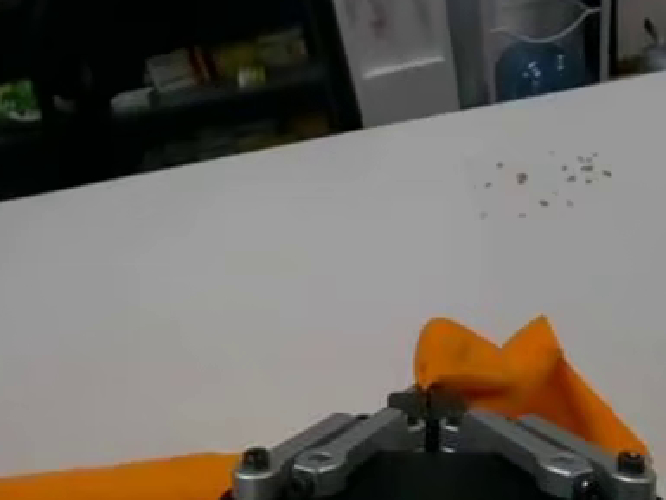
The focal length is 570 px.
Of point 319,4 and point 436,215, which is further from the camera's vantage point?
point 319,4

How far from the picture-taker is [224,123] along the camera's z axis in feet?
6.910

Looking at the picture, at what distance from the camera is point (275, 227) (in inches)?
20.38

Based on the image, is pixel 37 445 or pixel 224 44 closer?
pixel 37 445

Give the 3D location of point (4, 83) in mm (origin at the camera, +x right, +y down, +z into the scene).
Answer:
(-1096, -557, 2043)

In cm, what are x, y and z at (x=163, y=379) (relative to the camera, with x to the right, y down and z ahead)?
(-11.7, 9.1, 40.8)

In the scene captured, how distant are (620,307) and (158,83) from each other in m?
1.843

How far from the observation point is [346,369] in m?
0.366

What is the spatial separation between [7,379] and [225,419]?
201 mm

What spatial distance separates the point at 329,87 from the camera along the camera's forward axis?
1697mm

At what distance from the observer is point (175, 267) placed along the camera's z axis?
51.4 centimetres

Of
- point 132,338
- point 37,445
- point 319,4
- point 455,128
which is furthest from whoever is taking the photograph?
point 319,4

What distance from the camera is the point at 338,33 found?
161.2 centimetres

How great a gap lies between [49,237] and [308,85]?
121.9 centimetres

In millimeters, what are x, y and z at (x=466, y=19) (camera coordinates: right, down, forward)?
(404, -696, 1691)

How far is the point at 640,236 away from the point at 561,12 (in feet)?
5.567

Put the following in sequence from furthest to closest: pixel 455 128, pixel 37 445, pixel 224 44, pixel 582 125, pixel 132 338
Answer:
pixel 224 44
pixel 455 128
pixel 582 125
pixel 132 338
pixel 37 445

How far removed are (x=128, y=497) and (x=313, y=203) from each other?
1.040ft

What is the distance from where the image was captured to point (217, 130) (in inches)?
82.36

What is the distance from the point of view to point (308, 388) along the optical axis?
363mm

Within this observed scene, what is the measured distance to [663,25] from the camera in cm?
182.4

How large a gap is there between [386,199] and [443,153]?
0.084 meters

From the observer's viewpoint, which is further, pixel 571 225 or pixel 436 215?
pixel 436 215
